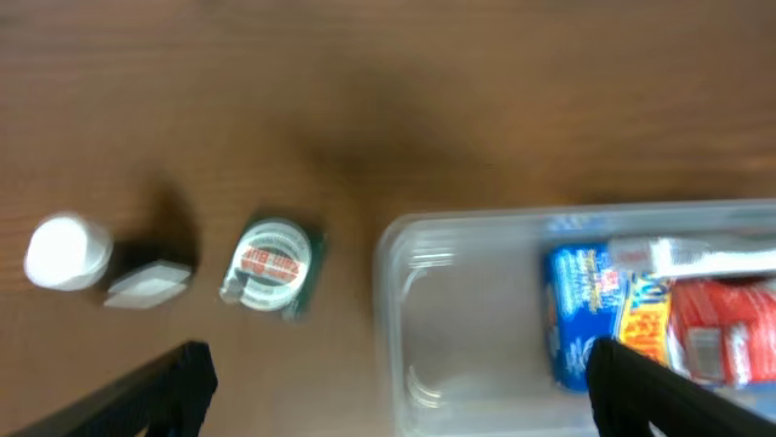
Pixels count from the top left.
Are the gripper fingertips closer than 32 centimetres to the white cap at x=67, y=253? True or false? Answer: True.
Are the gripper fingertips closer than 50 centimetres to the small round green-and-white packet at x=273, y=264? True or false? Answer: True.
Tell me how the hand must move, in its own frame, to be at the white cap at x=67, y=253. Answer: 16.7 centimetres left, 3.2 centimetres down and 10.2 centimetres forward.
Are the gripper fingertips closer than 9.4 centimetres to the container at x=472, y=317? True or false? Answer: False.
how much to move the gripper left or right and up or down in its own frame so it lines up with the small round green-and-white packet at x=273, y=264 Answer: 8.6 centimetres left and 8.2 centimetres down.
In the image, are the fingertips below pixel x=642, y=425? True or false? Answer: False.
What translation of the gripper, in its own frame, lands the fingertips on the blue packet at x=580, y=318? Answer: 13.3 centimetres right, 11.3 centimetres down and 14.8 centimetres forward.
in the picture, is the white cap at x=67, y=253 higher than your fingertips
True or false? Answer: True.
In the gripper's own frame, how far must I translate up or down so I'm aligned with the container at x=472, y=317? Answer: 13.1 centimetres down.
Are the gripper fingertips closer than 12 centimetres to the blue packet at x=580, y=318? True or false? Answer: False.
